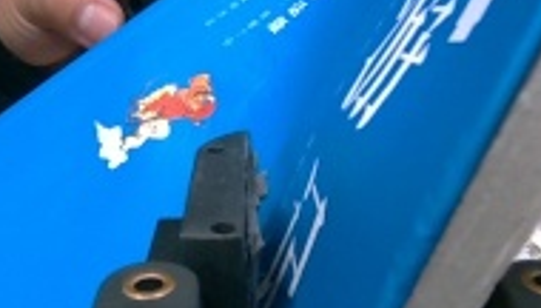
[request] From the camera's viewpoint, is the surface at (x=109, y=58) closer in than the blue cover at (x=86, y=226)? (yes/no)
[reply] No.
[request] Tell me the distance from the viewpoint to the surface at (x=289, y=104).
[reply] 13.3 cm.
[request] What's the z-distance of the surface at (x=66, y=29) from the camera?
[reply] 22.9 cm.
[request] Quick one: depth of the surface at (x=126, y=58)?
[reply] 17.4 cm.
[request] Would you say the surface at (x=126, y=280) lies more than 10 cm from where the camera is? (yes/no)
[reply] No.
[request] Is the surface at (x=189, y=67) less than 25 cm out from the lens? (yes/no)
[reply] Yes.
